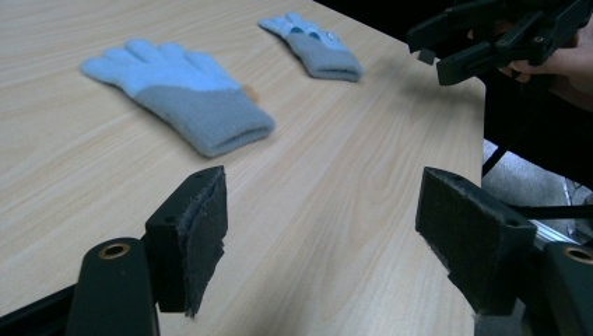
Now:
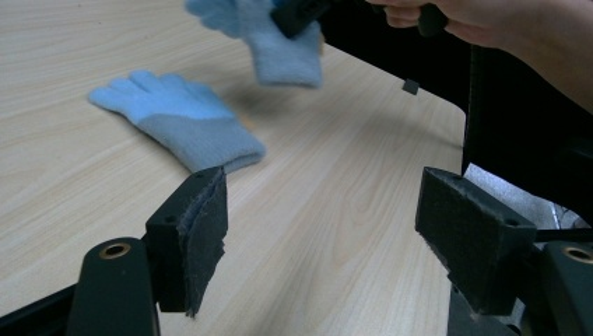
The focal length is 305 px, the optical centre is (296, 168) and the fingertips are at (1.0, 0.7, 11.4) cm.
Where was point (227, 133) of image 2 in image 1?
[232, 106]
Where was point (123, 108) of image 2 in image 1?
[119, 80]
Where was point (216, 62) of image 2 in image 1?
[219, 30]
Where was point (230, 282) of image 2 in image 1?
[239, 267]
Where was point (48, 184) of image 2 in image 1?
[39, 162]
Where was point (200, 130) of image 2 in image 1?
[203, 103]
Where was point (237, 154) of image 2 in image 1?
[244, 128]
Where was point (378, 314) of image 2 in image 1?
[401, 299]
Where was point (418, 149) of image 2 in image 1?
[437, 122]
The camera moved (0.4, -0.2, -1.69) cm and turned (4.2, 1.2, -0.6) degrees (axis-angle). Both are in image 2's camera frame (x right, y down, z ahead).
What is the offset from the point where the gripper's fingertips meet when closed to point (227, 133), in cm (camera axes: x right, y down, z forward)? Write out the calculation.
Same point in image 1: (232, 106)
Lens distortion: small
With the camera's turn undone = (232, 106) rotated by (-4.2, -1.2, 0.6) degrees = (227, 128)
Disparity in y = 128 - 133 = -5 px, too small to triangulate
Depth ≈ 21.6 cm
Right of the camera = (x - centre x) · depth / focal length = (227 - 296) · 21.6 / 305 = -4.9 cm
Down from the camera = (y - centre y) · depth / focal length = (133 - 168) · 21.6 / 305 = -2.5 cm
Offset = (right, down, depth) - fingertips = (-4.9, -2.5, 21.6) - (1.0, 0.7, 11.4) = (-5.9, -3.2, 10.2) cm
Would the fingertips close on that exact spot? no
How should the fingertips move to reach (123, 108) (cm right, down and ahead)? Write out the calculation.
Same point in image 1: (119, 80)
Lens distortion: small
With the camera's turn undone = (119, 80) rotated by (-4.2, -1.2, 0.6) degrees = (115, 101)
Disparity in x = 115 - 123 = -8 px, too small to triangulate
Depth ≈ 21.6 cm
Right of the camera ≈ -12.4 cm
Down from the camera ≈ -4.3 cm
Offset = (right, down, depth) - fingertips = (-12.4, -4.3, 21.6) - (1.0, 0.7, 11.4) = (-13.4, -5.0, 10.2) cm
Would the fingertips close on that exact spot? no
